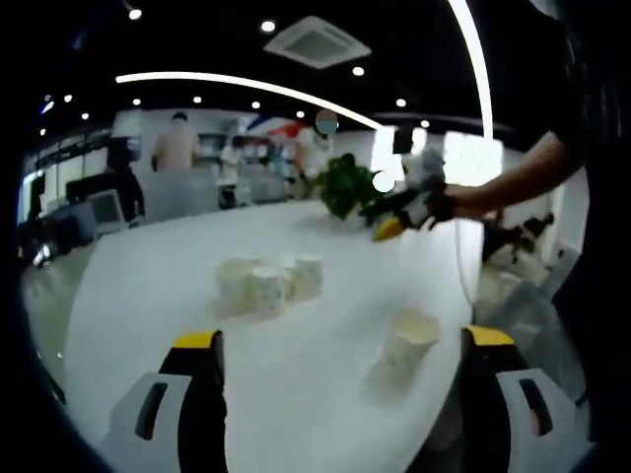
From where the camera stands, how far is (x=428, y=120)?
4296mm

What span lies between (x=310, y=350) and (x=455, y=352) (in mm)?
249

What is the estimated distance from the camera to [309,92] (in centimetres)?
359.2

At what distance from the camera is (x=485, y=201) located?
0.945 feet

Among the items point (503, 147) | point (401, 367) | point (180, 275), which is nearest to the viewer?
point (401, 367)

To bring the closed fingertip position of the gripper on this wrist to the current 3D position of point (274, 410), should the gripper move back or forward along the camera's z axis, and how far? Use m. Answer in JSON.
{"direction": "forward", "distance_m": 0.060}

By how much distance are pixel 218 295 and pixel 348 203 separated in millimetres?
606

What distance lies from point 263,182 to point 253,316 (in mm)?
2705

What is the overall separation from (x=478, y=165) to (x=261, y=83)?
4959 mm

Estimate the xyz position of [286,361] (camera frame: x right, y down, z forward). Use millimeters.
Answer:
(-75, 172, 263)

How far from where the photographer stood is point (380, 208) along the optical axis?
411mm

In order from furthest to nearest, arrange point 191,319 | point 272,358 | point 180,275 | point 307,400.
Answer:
point 180,275 → point 191,319 → point 272,358 → point 307,400

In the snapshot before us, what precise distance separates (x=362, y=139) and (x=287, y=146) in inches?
84.53

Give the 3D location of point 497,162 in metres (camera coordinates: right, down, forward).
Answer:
(3.767, -1.908, 3.656)

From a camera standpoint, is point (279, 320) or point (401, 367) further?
point (279, 320)

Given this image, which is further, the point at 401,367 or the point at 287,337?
the point at 287,337

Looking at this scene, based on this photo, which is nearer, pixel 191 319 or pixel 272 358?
pixel 272 358

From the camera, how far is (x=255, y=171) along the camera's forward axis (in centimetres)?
269.1

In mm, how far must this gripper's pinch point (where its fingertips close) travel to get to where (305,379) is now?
181

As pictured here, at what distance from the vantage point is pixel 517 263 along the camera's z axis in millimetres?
2386

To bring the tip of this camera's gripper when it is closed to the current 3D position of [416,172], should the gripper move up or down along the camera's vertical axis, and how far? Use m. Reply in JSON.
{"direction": "up", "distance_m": 0.171}

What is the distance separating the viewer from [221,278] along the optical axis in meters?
0.312

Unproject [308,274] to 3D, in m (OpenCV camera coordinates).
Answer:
(-0.059, 0.062, 0.406)

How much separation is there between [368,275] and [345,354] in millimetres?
274

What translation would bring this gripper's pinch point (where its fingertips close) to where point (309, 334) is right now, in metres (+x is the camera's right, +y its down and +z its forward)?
(-0.046, 0.103, 0.200)

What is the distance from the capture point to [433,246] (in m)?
0.822

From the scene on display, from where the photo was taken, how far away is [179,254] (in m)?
0.506
